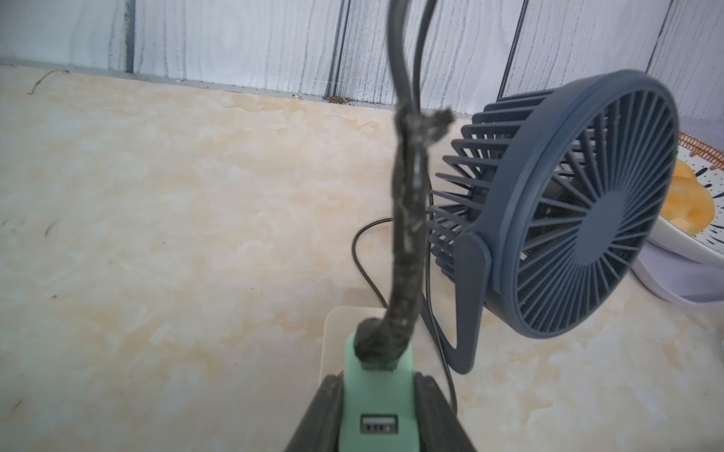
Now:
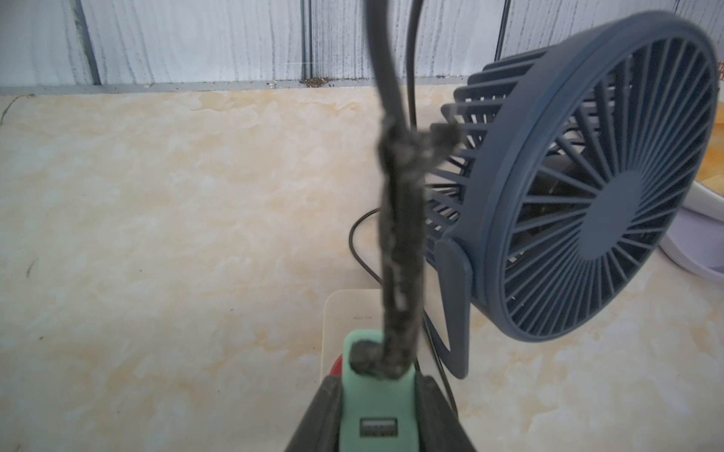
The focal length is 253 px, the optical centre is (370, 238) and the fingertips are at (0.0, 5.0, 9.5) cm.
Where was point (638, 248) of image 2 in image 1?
[619, 262]
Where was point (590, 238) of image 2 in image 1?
[584, 246]
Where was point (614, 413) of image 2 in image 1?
[601, 413]
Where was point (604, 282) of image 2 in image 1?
[592, 289]
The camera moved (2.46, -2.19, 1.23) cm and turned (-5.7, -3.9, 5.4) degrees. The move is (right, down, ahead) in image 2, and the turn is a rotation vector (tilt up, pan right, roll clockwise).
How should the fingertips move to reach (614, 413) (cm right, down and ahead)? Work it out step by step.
Match in image 1: (601, 413)
Lens distortion: small
With the camera's turn undone = (601, 413) rotated by (5.7, 3.9, -5.4) degrees = (634, 365)
Shift in y = 365 - 413 = -48 px
Pixels from centre = 365 - 238 = 127 px
Depth = (focal length * move down - pixels from centre * move ahead) / shift = (253 * (-2.19) - 127 * 1.23) / (-48) = (-554.07 - 156.21) / (-48) = -710.28 / (-48) = 14.8 cm
Right of the camera ~ 14.3 cm
Down from the camera ~ 9.6 cm
Offset = (right, down, depth) - fingertips = (14.3, 9.6, 14.8) - (0.0, 5.0, 9.5) = (14.3, 4.6, 5.3) cm
Would the fingertips close on that exact spot? no
